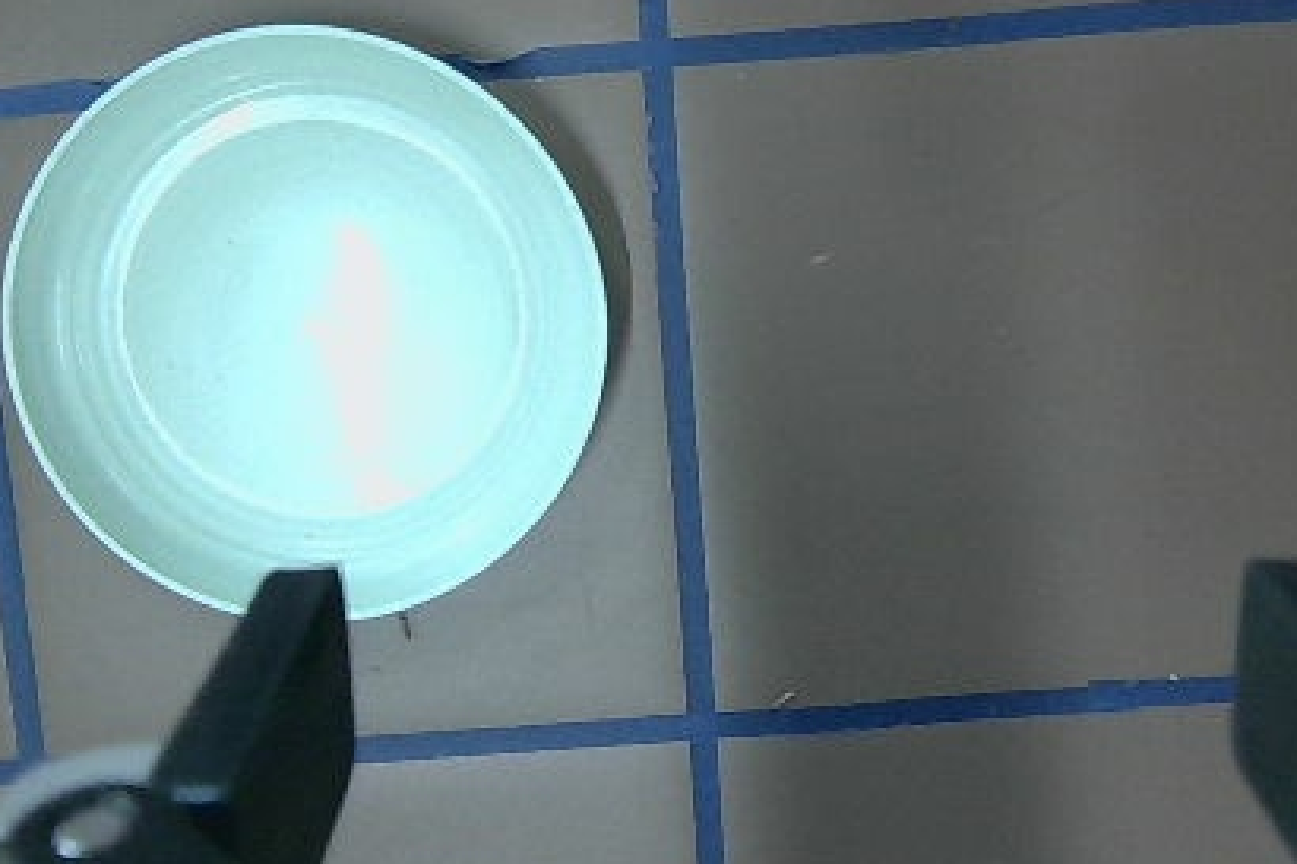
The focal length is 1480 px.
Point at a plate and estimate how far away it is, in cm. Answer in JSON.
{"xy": [311, 308], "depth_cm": 50.0}
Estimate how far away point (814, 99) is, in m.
0.496
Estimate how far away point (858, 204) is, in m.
0.500
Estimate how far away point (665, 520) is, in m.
0.513
